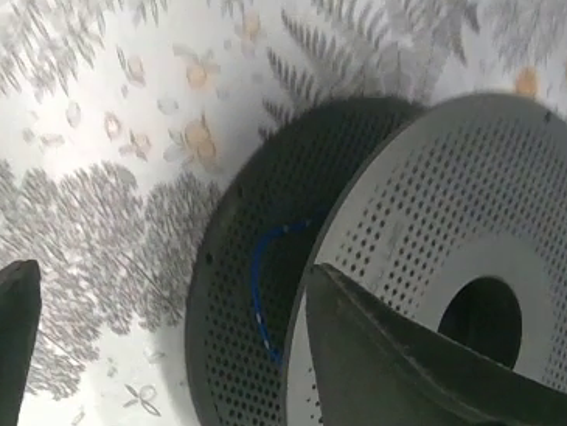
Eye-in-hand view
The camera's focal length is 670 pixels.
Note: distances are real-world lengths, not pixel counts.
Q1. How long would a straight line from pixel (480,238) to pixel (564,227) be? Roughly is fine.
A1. 55 mm

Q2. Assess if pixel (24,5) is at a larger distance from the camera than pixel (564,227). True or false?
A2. False

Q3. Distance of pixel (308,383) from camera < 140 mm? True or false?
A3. False

